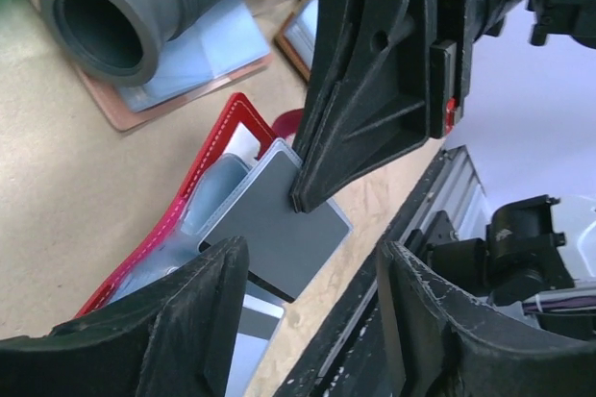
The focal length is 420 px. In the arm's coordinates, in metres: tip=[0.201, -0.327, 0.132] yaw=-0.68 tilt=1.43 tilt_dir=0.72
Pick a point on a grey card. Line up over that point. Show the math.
Grey card: pixel (294, 239)
Where the gripper would land: (138, 297)
Gap right in the picture ≈ 0.033 m
Gap up in the picture ≈ 0.023 m
Picture right, in the arm's axes = (cos(yaw), sin(yaw)) = (cos(-0.68), sin(-0.68)) = (0.778, -0.629)
Picture up, in the arm's axes = (-sin(yaw), cos(yaw)) = (0.629, 0.778)
Move = gap right × picture right + gap up × picture up = 0.033 × (0.778, -0.629) + 0.023 × (0.629, 0.778) = (0.040, -0.003) m
New position = tip + move = (0.201, -0.327) + (0.040, -0.003) = (0.241, -0.330) m
Length of the move = √(0.040² + (-0.003)²) = 0.040 m
Lined up before the move (within 0.02 m)? 0.040 ≥ 0.02, so no
